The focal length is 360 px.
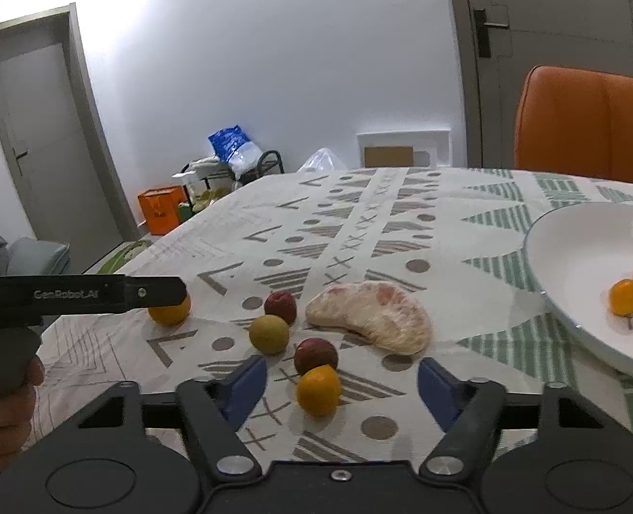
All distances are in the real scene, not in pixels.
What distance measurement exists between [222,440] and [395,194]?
0.392 m

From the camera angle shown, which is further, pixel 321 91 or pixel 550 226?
pixel 321 91

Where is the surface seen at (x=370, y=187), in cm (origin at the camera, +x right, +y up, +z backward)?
(6.9, 9.1, -45.8)

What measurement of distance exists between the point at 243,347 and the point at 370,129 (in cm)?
163.1

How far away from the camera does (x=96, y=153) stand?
2245 mm

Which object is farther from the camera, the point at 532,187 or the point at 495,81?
the point at 495,81

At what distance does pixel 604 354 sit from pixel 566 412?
0.107 m

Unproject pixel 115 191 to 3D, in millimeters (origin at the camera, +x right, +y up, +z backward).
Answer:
(-1537, 516, -2385)

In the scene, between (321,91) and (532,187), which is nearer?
(532,187)

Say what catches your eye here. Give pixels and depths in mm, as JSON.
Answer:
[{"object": "small orange", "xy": [318, 389], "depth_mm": 172}, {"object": "dark red fruit", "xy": [315, 353], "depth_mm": 197}, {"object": "white bowl", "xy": [570, 253], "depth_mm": 227}, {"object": "yellow-green fruit", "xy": [269, 334], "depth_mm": 223}]

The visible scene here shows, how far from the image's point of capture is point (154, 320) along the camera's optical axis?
28.0cm

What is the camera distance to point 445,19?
125.2cm

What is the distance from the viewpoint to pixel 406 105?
60.87 inches

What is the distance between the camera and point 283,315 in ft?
0.823

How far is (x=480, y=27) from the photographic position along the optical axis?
1.198 meters

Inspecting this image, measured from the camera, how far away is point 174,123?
7.040ft

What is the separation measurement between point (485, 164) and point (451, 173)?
1.267 m

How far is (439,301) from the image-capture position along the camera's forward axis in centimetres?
23.6
